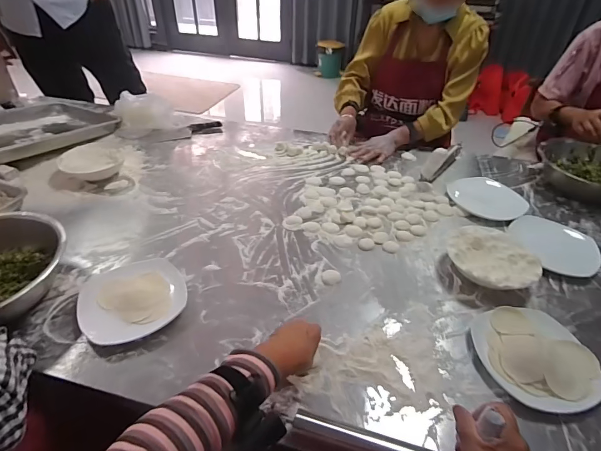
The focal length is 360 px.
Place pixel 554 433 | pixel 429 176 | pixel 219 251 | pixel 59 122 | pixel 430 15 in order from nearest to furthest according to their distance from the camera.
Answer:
pixel 554 433 → pixel 219 251 → pixel 429 176 → pixel 430 15 → pixel 59 122

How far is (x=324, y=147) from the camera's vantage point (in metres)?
1.185

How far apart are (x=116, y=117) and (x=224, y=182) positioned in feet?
1.766

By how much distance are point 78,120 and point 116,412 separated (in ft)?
3.730

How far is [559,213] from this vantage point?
967 millimetres

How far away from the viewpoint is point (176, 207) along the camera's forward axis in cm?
90.9

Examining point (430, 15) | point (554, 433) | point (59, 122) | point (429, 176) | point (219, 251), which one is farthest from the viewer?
point (59, 122)

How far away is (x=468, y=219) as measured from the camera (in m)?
0.909

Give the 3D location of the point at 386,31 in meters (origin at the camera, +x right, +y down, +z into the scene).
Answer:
(0.293, -0.661, 1.244)

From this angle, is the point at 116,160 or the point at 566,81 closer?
the point at 116,160

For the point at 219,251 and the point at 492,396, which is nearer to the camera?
the point at 492,396

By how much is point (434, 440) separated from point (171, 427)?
37.1 centimetres

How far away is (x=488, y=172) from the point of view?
45.03 inches

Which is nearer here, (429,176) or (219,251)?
(219,251)

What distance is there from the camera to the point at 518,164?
3.909 feet

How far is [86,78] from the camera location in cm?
163.8

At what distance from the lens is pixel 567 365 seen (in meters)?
0.584

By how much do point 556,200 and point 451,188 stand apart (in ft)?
1.004

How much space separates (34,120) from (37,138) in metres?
0.200

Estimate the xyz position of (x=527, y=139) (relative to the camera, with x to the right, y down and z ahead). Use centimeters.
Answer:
(92.8, -35.3, 149.5)

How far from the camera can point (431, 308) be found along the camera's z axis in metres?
0.695

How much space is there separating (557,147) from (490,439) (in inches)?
41.22

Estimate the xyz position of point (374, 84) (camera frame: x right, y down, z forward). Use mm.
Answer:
(267, -510, 1318)
